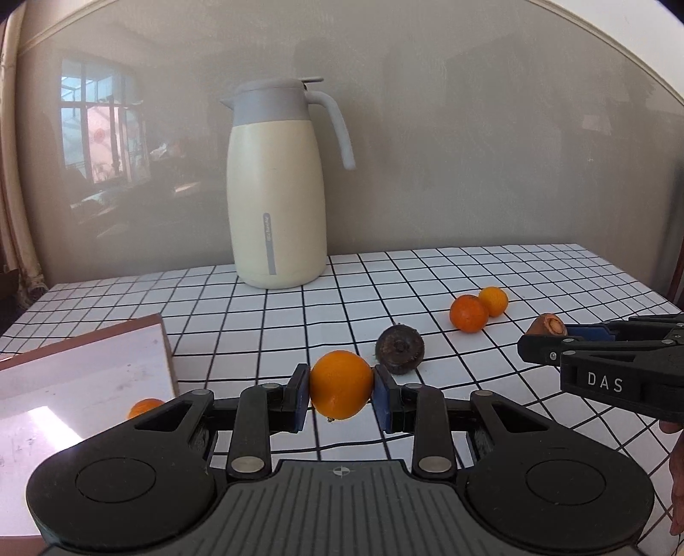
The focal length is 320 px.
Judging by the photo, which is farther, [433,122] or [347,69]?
[433,122]

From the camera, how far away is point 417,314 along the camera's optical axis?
1.188 feet

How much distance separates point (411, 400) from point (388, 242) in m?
0.474

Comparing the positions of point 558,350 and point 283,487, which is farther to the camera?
point 558,350

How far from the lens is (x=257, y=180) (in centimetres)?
35.4

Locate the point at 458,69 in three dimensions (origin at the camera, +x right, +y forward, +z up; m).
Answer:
(0.202, 0.423, 0.393)

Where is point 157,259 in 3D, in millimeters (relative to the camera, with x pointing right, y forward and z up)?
(-335, 509, 66)

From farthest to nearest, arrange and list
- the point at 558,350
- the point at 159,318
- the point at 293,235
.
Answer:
the point at 293,235
the point at 159,318
the point at 558,350

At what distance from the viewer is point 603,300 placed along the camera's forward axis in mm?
367

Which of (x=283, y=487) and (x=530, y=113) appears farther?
(x=530, y=113)

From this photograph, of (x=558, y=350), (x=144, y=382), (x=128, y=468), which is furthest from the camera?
(x=144, y=382)

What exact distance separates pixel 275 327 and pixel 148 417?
0.271m

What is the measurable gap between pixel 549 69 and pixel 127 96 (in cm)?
79.6

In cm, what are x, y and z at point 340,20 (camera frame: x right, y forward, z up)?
(-0.3, 37.0, 44.0)

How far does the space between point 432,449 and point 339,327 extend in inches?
10.88

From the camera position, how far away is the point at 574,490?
0.043 metres

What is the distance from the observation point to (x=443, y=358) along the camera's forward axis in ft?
0.957

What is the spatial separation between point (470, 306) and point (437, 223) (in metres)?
0.282

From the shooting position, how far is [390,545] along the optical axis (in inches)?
1.56

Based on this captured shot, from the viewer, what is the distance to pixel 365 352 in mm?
305

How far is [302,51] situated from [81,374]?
53.0cm

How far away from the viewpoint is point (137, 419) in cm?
7.1

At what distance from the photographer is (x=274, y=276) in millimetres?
405
